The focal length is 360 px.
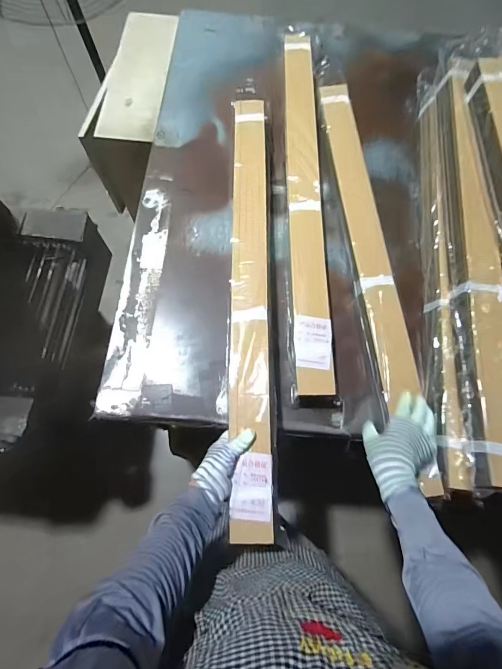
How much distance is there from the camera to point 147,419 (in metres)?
0.721

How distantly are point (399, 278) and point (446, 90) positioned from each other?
0.488 m

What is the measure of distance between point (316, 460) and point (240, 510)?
85.3 cm

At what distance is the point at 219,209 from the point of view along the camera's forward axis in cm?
87.4

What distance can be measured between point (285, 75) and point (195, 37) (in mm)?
336

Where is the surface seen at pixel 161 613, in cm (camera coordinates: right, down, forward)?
(-9.9, 30.8, 39.3)

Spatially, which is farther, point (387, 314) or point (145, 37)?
point (145, 37)

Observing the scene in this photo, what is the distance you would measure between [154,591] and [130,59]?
1.289m

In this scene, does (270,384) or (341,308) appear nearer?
(270,384)

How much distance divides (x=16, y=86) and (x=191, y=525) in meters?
2.137

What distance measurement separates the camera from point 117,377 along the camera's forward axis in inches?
29.08

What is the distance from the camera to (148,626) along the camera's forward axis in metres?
0.376

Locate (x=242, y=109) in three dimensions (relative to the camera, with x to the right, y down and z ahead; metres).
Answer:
(-0.023, -0.566, 0.893)

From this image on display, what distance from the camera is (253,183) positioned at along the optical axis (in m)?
0.809

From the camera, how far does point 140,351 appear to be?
75.6 centimetres

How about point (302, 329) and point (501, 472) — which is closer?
point (302, 329)

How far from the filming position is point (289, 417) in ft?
2.383

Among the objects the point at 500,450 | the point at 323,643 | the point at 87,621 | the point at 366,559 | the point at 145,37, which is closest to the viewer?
the point at 323,643

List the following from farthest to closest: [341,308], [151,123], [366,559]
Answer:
[366,559] → [151,123] → [341,308]

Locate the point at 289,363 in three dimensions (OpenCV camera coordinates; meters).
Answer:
(0.081, 0.062, 0.756)

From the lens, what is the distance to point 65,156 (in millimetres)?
1819

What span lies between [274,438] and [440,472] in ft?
1.034

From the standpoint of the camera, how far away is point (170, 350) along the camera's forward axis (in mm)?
763
